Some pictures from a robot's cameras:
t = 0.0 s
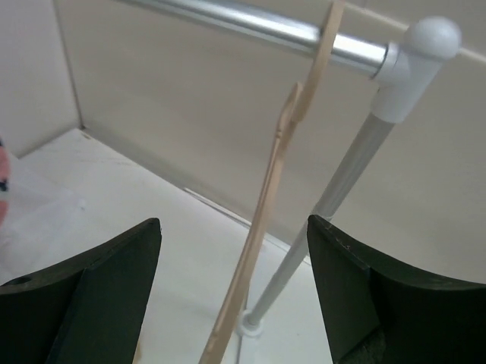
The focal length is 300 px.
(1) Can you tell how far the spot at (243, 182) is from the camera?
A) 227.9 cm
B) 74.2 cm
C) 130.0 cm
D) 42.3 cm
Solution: B
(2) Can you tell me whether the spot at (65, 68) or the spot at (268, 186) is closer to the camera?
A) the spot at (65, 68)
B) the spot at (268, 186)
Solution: B
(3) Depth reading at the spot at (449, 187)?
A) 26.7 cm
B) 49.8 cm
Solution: B
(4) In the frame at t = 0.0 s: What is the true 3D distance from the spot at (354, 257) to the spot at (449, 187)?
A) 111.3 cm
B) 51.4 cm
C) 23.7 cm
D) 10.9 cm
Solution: B
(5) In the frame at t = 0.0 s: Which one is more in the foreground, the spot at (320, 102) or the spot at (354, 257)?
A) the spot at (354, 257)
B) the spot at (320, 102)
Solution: A
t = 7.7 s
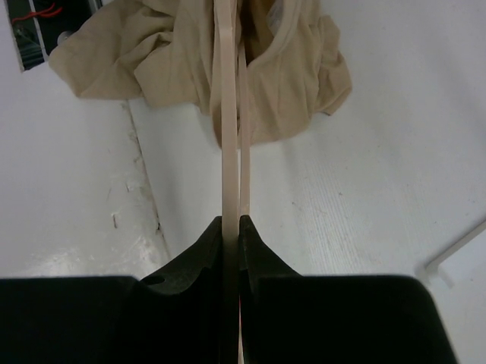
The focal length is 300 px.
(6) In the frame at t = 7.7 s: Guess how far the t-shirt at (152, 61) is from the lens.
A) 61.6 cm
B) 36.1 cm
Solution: B
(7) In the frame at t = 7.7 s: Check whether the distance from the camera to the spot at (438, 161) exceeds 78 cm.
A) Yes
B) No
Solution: B
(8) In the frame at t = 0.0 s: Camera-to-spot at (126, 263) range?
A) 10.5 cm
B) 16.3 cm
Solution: A
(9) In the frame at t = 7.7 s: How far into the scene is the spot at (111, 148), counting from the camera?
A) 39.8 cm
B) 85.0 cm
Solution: A
